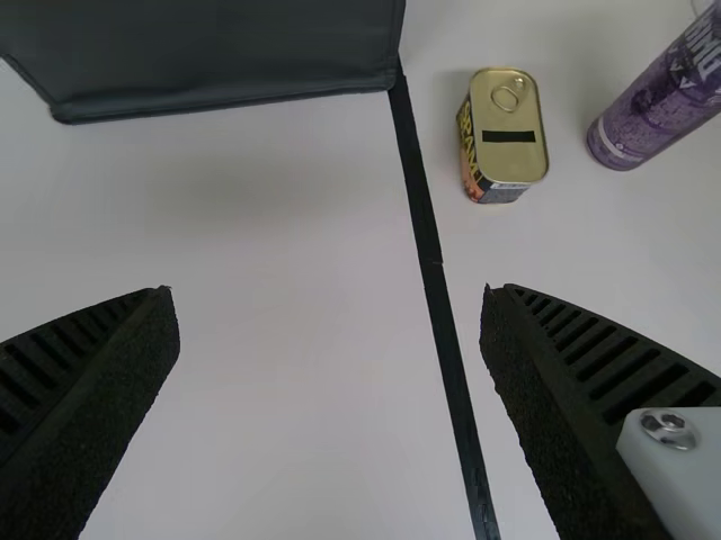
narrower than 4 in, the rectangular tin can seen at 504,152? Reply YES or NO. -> YES
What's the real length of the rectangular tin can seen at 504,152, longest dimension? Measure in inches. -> 4.2
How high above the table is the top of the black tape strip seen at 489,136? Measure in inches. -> 1.9
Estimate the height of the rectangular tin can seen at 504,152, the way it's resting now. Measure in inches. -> 1.9
